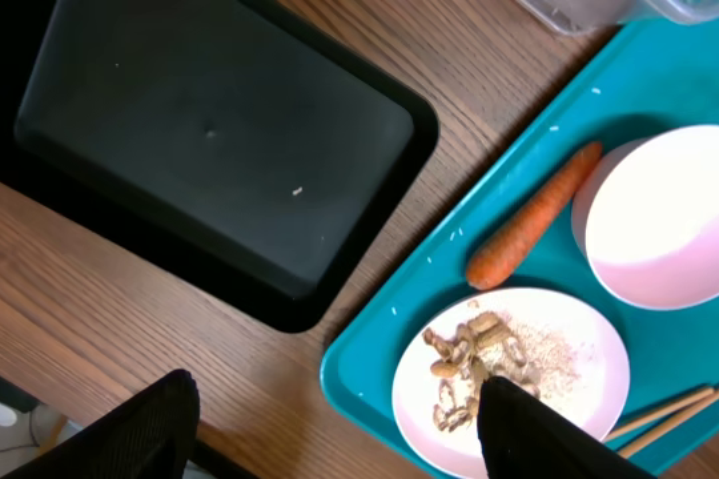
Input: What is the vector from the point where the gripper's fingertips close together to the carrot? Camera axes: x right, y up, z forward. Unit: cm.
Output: (11.3, 2.2, 20.8)
